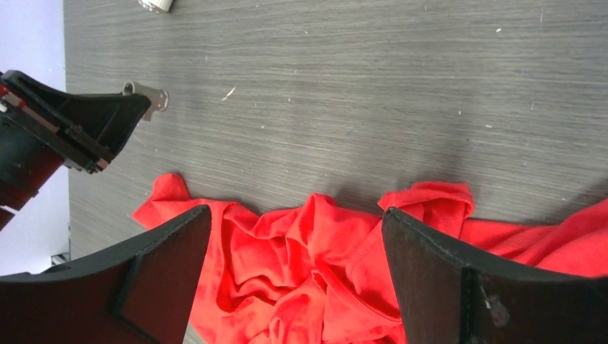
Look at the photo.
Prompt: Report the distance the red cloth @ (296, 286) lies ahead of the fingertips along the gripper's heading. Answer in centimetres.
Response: 2.1 centimetres

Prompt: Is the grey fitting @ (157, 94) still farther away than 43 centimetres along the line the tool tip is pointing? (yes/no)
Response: No

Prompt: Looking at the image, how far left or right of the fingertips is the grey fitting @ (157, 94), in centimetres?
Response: Left 16.0 centimetres

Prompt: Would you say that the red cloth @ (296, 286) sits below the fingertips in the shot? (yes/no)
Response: Yes

